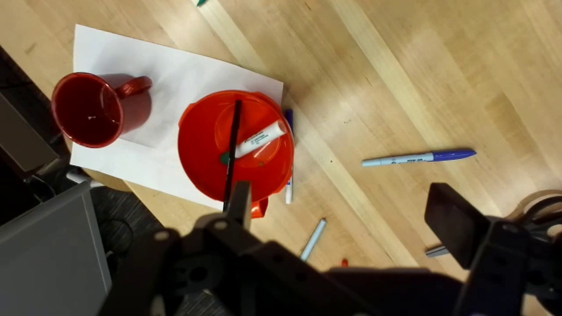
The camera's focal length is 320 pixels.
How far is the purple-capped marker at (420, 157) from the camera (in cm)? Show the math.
Actual size ≈ 14.3 cm
Edge pixels: (361, 162), (475, 153)
Apparent size = √((475 − 361)² + (162 − 153)²) = 114 px
Depth = focal length × actual size ÷ apparent size = 320 × 14.3 ÷ 114 = 40.1 cm
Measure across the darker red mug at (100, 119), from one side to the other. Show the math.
Actual size ≈ 9.0 cm
Edge pixels: (99, 147), (102, 75)
Apparent size = √((102 − 99)² + (147 − 75)²) = 72 px
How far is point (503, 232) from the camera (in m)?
0.112
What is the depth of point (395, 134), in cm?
42.5
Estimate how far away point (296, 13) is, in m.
0.398
